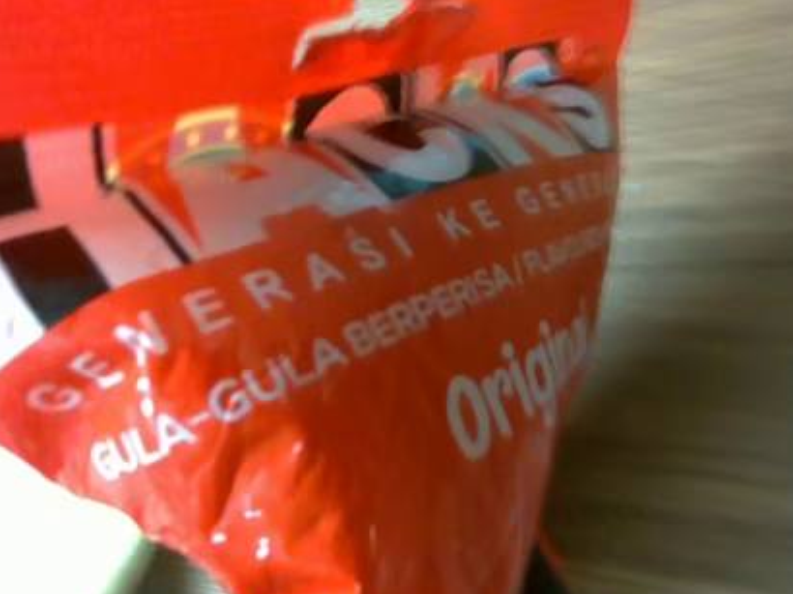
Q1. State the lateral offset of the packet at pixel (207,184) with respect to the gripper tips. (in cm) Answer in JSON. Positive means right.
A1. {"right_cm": -2.1}

